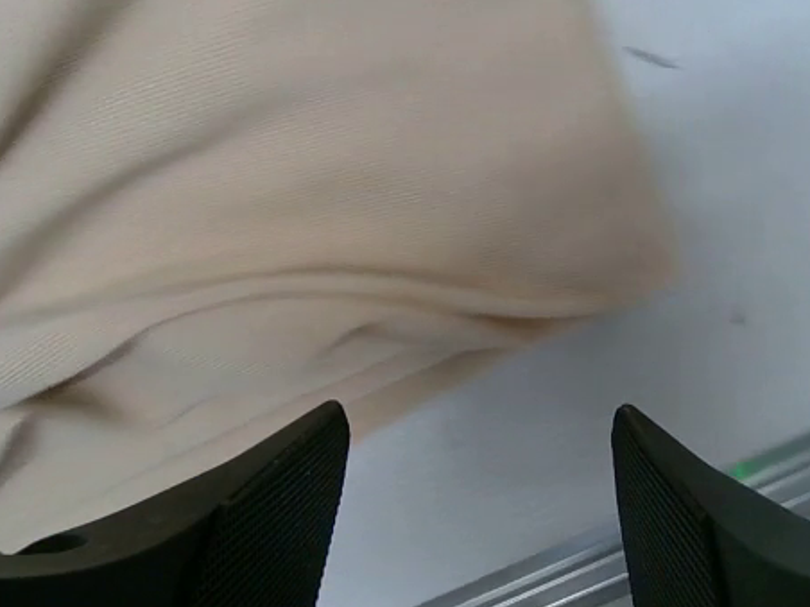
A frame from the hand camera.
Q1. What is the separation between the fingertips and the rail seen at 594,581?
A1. Approximately 124 mm.

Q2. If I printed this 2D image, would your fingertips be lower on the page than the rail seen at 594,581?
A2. No.

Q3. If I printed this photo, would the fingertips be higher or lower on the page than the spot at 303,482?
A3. Higher.

